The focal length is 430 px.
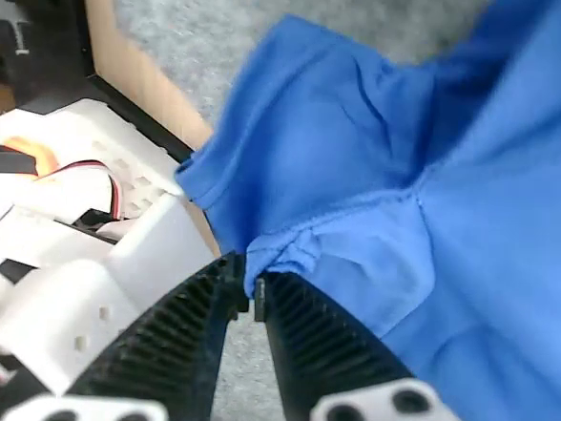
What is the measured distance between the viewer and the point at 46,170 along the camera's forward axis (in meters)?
0.173

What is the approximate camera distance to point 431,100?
0.428 feet

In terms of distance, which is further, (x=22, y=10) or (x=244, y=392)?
(x=244, y=392)

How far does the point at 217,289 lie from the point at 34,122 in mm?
104

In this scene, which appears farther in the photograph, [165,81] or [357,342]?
[165,81]

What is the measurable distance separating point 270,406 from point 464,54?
0.748ft

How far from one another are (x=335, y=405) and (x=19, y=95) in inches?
6.59

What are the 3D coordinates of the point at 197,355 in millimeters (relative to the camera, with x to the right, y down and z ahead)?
(-18, 31, 93)

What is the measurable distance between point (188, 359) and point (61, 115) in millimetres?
111

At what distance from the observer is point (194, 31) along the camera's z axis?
148mm

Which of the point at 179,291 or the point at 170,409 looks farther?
the point at 179,291

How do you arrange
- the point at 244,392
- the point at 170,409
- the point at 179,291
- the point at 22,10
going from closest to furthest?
the point at 170,409
the point at 179,291
the point at 22,10
the point at 244,392

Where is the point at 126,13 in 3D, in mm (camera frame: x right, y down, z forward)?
(-53, -67, 149)

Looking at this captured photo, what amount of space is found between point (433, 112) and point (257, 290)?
75 millimetres

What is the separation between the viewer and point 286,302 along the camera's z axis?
11.2cm

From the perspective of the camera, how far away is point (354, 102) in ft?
0.443

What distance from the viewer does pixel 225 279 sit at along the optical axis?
121 millimetres

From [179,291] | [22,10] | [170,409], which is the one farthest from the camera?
[22,10]

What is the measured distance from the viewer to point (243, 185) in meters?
0.156

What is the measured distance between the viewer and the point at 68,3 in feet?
0.482

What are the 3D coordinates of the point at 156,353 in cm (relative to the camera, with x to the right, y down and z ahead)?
(-2.6, 3.0, 9.2)

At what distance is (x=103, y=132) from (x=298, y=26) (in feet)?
0.264

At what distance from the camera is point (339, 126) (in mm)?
138
